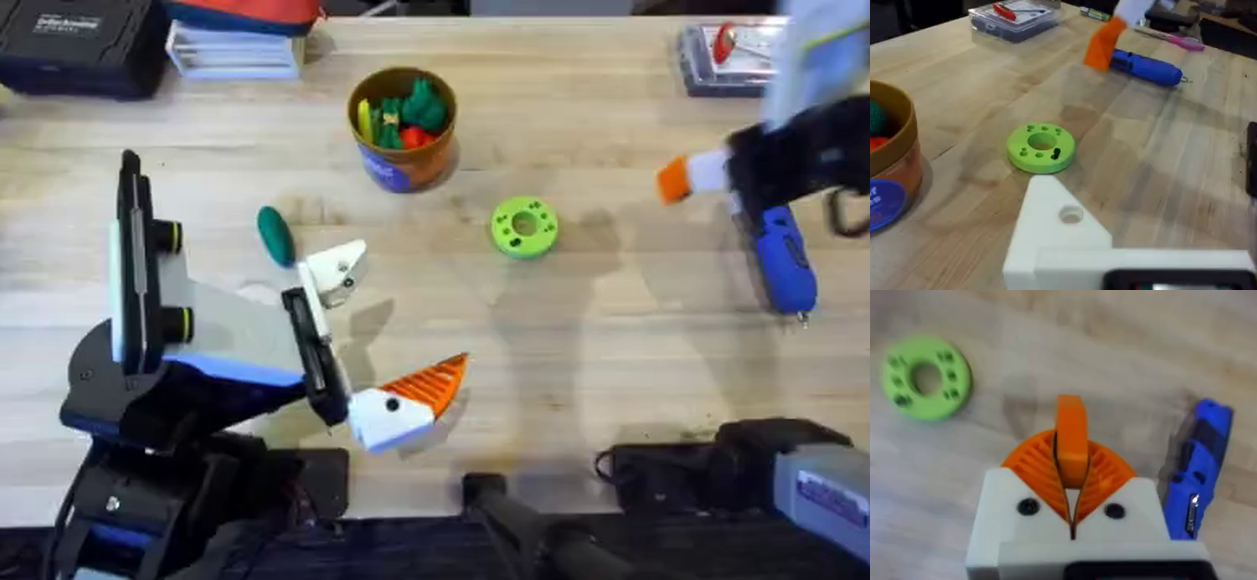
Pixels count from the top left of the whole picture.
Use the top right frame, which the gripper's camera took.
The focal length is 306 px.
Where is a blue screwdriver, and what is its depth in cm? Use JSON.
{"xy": [1147, 69], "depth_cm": 62.6}
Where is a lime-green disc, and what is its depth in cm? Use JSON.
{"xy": [1042, 147], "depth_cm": 42.1}
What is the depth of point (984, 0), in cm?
231.3
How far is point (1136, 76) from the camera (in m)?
0.651
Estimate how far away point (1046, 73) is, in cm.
59.6
